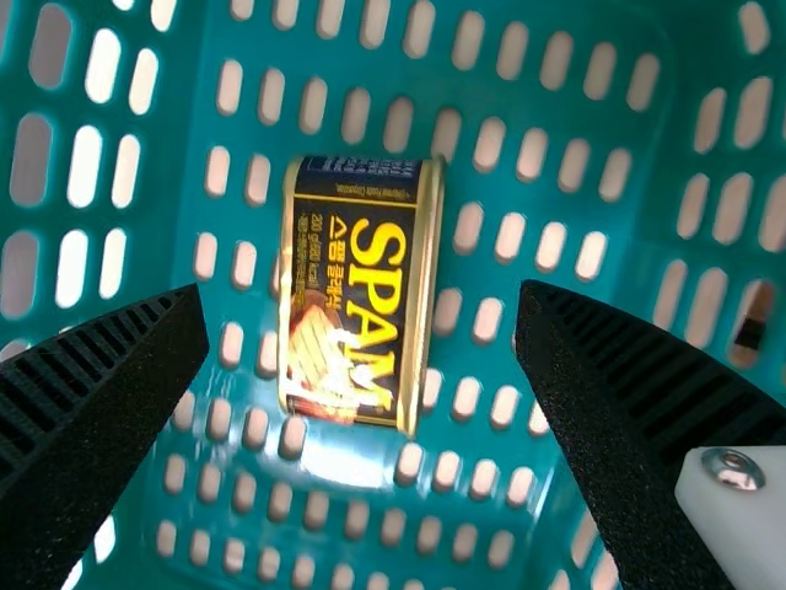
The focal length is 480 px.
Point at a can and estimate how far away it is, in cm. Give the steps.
Location: (356, 293)
Edge pixels: (345, 423), (366, 158)
Apparent size = sqrt((366 - 345)^2 + (423 - 158)^2) = 266 px
Real size: about 9.3 cm
Distance from the camera = focal length * real size / apparent size = 480 * 9.3 / 266 = 16.8 cm
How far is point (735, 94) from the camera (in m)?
0.165
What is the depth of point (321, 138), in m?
0.202
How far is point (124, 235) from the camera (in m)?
0.186
